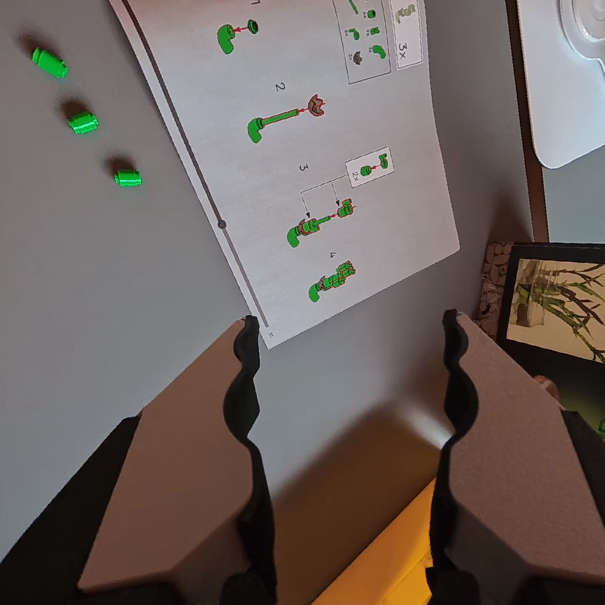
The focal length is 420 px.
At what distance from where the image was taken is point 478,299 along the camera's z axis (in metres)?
0.349

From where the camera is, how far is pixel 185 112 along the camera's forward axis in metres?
0.244

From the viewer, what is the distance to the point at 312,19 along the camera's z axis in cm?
25.8

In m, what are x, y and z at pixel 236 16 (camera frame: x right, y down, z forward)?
(-0.029, -0.145, 0.245)

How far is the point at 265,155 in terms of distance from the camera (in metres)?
0.264

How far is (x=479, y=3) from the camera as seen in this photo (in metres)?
0.306

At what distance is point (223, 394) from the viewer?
0.322ft

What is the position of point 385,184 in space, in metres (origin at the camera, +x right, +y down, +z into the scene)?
(0.062, -0.079, 0.298)

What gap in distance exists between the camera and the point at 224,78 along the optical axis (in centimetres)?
24.8

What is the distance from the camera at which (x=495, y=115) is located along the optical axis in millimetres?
326

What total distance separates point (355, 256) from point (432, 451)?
0.195 meters

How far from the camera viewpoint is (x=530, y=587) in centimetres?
5.2

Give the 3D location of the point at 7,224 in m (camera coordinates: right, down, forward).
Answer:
(-0.134, -0.033, 0.223)
